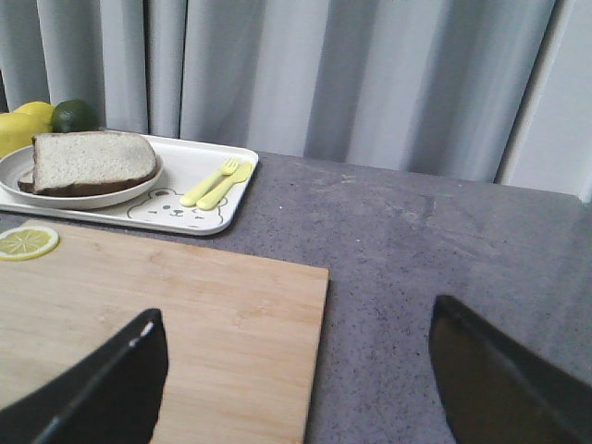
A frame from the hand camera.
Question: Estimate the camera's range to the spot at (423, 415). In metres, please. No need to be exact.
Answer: 0.34 metres.

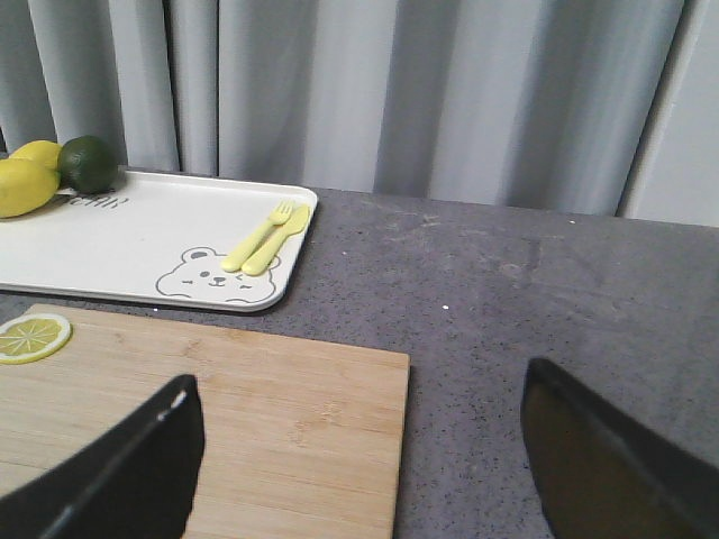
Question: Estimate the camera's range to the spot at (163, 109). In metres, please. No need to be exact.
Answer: 0.74 metres.

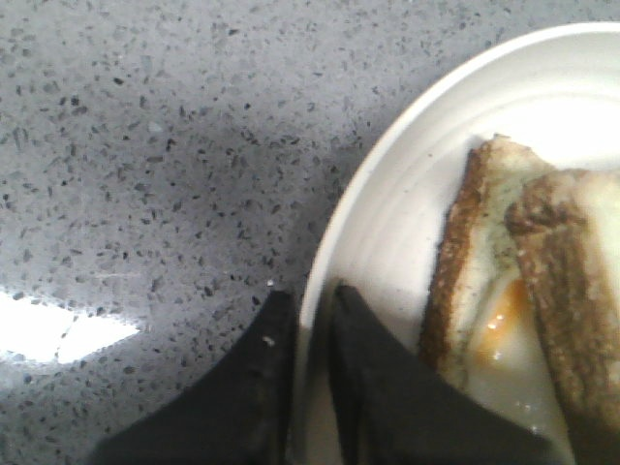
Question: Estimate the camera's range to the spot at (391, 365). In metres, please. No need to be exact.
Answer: 0.08 metres.

